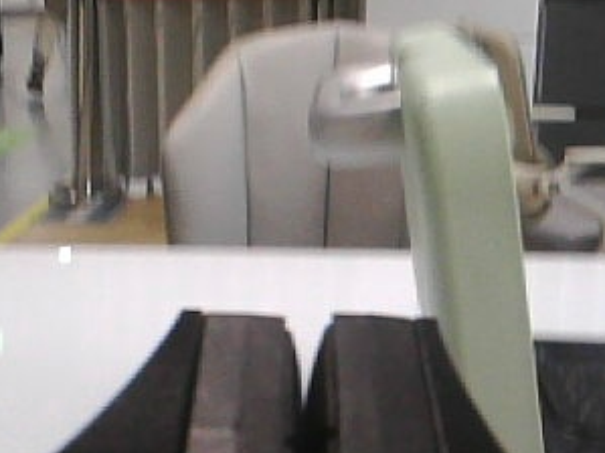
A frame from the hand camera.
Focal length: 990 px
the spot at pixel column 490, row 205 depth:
322 mm
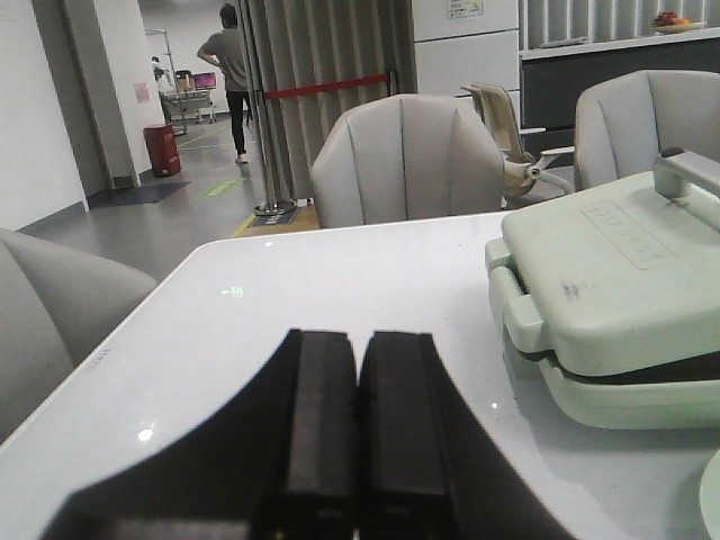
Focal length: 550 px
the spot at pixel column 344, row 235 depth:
899 mm
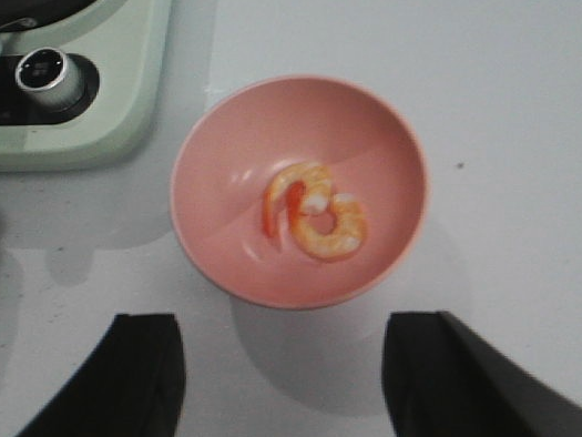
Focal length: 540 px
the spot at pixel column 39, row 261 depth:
347 mm
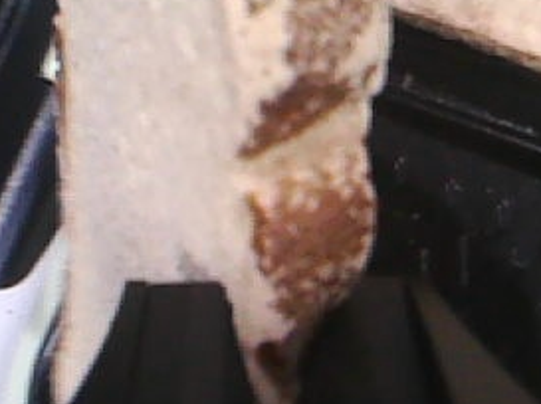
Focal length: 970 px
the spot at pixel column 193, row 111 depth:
107 mm
